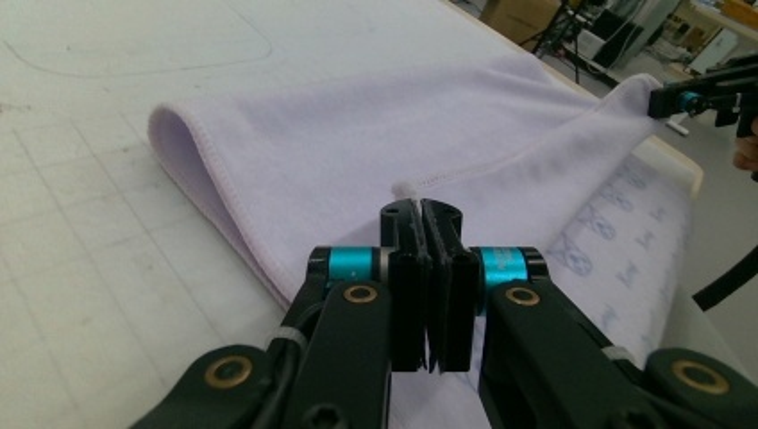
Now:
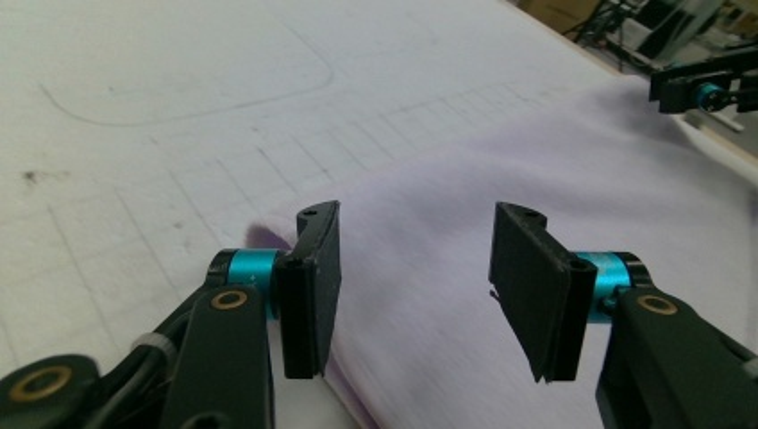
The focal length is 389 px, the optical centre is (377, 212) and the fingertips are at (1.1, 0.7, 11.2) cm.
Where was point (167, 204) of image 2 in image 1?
[116, 135]
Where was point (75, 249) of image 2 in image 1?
[36, 159]
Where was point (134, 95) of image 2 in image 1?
[90, 54]
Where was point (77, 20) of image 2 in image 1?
out of view
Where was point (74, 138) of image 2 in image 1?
[35, 82]
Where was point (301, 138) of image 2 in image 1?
[239, 95]
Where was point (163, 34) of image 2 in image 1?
[117, 9]
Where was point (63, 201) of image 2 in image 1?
[26, 126]
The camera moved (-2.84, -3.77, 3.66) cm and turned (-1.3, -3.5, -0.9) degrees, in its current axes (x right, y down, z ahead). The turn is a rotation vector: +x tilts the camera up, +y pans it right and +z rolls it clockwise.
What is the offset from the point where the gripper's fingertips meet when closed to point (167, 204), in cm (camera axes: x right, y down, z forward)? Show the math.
In image 1: (116, 135)
Lens distortion: small
Corrected for the turn = (116, 135) rotated by (1.3, 3.5, 0.9) degrees = (149, 125)
Disparity in y = 125 - 204 = -79 px
Pixels from centre = 125 - 212 = -87 px
Depth = (focal length · move down - pixels from centre · move ahead) / disparity = (389 · (-3.77) - (-87) · 3.66) / (-79) = (-1466.53 - (-318.42)) / (-79) = -1148.11 / (-79) = 14.5 cm
Right of the camera = (x - centre x) · depth / focal length = (167 - 377) · 14.5 / 389 = -7.8 cm
Down from the camera = (y - centre y) · depth / focal length = (204 - 212) · 14.5 / 389 = -0.3 cm
Offset = (right, down, depth) - fingertips = (-7.8, -0.3, 14.5) - (1.1, 0.7, 11.2) = (-8.9, -1.0, 3.3) cm
Between the fingers? no
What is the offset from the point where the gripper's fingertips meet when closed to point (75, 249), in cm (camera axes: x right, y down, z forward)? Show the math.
In image 1: (36, 159)
Lens distortion: small
Corrected for the turn = (36, 159) rotated by (1.3, 3.5, 0.9) degrees = (76, 148)
Disparity in y = 148 - 249 = -101 px
Pixels from centre = 148 - 212 = -64 px
Depth = (focal length · move down - pixels from centre · move ahead) / disparity = (389 · (-3.77) - (-64) · 3.66) / (-101) = (-1466.53 - (-234.24)) / (-101) = -1232.29 / (-101) = 12.2 cm
Right of the camera ≈ -9.6 cm
Down from the camera ≈ 1.2 cm
Offset = (right, down, depth) - fingertips = (-9.6, 1.2, 12.2) - (1.1, 0.7, 11.2) = (-10.7, 0.5, 1.0) cm
Between the fingers? no
